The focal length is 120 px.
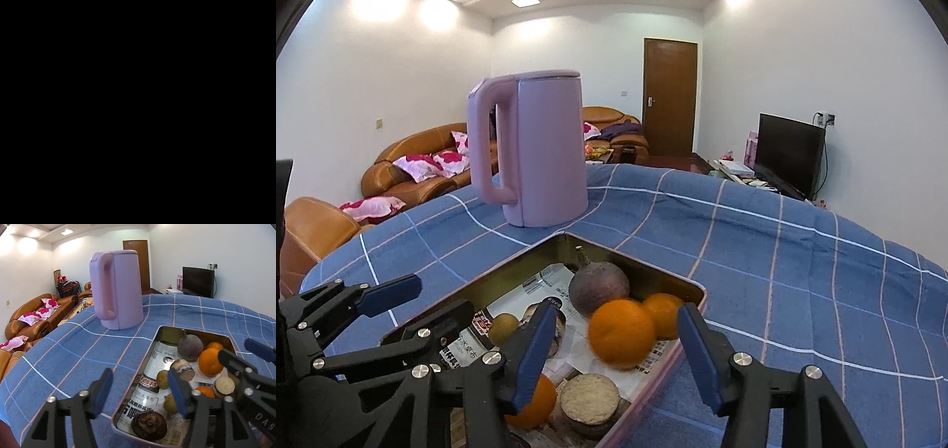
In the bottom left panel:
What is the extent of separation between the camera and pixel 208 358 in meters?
0.15

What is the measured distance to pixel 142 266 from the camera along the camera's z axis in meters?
3.68

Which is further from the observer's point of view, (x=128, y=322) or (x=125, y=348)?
(x=128, y=322)

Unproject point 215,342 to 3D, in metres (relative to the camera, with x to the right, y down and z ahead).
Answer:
(0.151, 0.011, 0.192)

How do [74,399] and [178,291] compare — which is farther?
[178,291]

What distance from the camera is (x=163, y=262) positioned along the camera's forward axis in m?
2.71

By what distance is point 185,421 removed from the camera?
0.359 feet

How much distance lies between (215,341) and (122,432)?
21.8 cm

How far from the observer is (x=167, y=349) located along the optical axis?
0.23 m

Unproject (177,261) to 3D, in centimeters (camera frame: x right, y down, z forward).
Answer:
(86.2, -167.9, 209.6)

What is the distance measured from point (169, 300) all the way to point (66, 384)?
0.38m

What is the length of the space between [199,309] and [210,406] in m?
0.34

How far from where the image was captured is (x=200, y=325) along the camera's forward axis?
12.12 inches

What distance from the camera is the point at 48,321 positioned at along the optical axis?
1.56 meters

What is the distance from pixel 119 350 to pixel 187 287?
200.4 centimetres

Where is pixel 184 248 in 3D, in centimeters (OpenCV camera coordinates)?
(91.0, -174.7, 167.2)

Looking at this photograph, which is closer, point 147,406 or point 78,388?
point 147,406

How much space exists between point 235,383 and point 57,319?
2.43 m

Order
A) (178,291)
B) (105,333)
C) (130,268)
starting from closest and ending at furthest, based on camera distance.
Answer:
(130,268), (105,333), (178,291)

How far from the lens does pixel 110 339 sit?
28.1cm

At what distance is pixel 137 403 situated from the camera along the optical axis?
0.14 m

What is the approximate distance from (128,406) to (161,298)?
356 mm

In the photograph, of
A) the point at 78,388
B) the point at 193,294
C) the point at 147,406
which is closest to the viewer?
the point at 147,406
